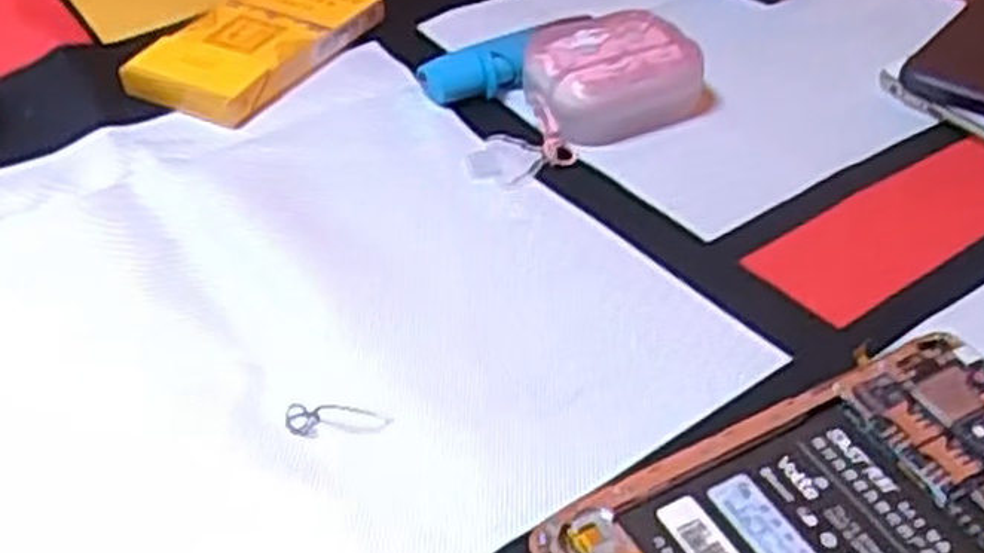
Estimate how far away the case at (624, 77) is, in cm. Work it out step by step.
Endpoints: (522, 83), (705, 82)
Actual size ≈ 7.2 cm
Apparent size = √((705 − 522)² + (83 − 82)²) = 183 px
Focal length ≈ 1120 px
Distance = focal length × actual size / apparent size = 1120 × 7.2 / 183 = 44.1 cm
